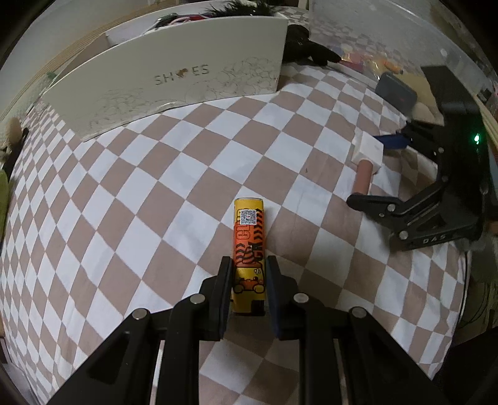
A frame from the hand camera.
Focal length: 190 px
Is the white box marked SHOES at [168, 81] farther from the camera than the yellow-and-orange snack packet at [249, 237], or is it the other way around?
white box marked SHOES
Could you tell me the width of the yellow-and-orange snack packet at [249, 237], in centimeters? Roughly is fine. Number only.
2
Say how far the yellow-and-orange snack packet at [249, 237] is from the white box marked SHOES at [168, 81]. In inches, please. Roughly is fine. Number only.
8
